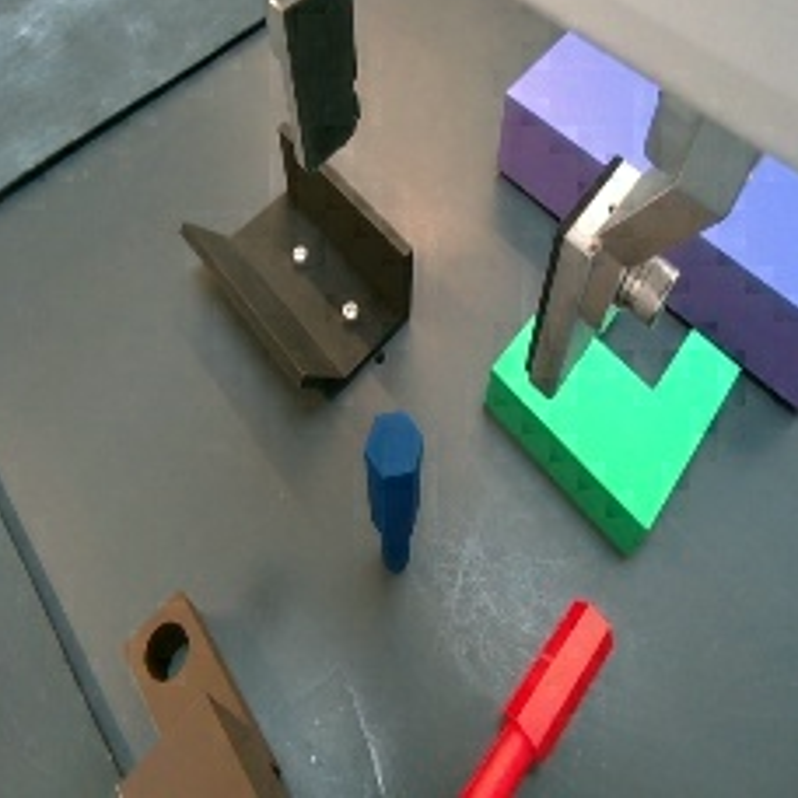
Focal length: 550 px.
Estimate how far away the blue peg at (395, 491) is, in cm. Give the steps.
Real span ≈ 1.9 cm
Edge pixels: (369, 491), (418, 491)
Span in the image = 418 - 369 = 49 px
Depth = focal length × real span / span in the image = 550 × 1.9 / 49 = 21.3 cm
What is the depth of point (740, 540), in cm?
29.2
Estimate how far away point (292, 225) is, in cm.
38.1
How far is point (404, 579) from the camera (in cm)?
28.4
